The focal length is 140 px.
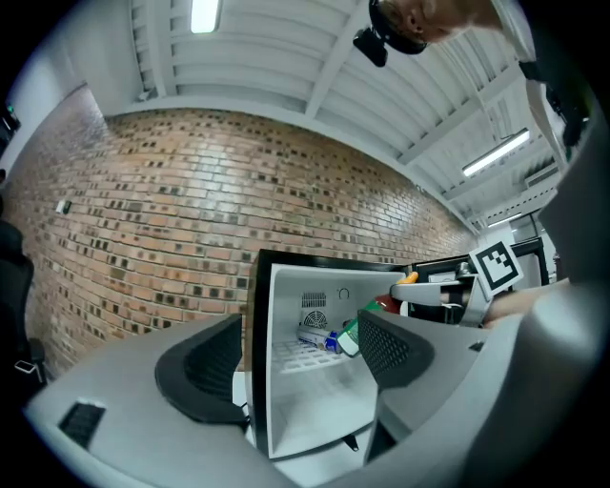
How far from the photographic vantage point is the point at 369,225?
1.061 metres

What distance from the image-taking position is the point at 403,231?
1.236 meters

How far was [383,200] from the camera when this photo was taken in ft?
4.070

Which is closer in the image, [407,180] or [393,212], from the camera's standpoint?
[393,212]

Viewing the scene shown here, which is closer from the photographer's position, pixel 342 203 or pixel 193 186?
pixel 193 186

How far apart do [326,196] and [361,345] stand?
3.224 feet

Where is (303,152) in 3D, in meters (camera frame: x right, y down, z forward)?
(0.010, -0.699, 1.032)

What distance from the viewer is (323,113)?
1370 millimetres

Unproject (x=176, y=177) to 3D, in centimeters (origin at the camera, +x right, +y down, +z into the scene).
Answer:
(-73.9, -37.4, 64.4)

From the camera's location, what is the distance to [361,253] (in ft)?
3.120

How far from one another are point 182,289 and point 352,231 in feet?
3.440

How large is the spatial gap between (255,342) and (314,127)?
1.654 m

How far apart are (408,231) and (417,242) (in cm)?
19.9

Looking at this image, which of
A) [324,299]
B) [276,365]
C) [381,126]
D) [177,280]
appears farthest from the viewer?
[381,126]

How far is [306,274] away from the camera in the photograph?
0.997ft

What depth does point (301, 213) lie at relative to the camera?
86.2 cm

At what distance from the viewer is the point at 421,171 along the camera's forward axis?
1892mm

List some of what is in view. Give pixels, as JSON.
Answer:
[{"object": "strip light", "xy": [204, 15]}, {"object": "white beamed ceiling", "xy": [315, 87]}]
